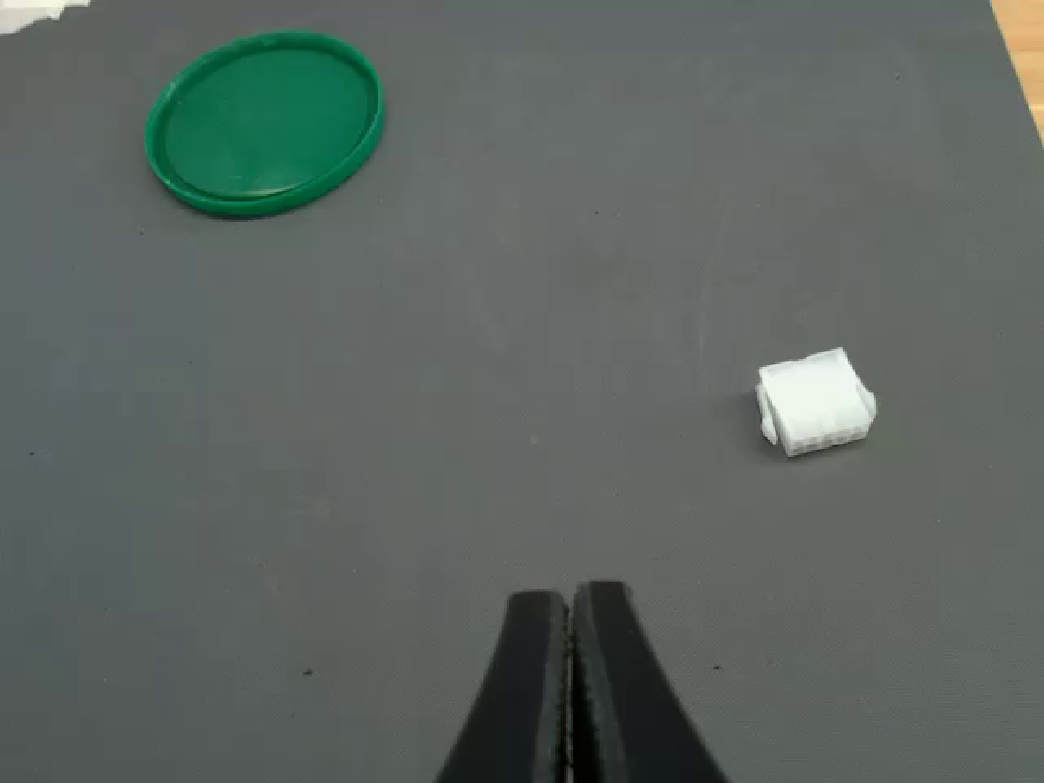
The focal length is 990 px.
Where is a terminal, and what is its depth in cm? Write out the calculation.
Position in the image: (814, 403)
Endpoints: (804, 359), (826, 448)
Span in pixels = sqrt((826 - 804)^2 + (448 - 359)^2) = 92 px
Actual span: about 2.6 cm
Distance = focal length * actual span / span in pixels = 990 * 2.6 / 92 = 28.0 cm
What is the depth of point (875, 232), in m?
0.323
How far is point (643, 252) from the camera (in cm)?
32.8
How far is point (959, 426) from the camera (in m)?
0.286
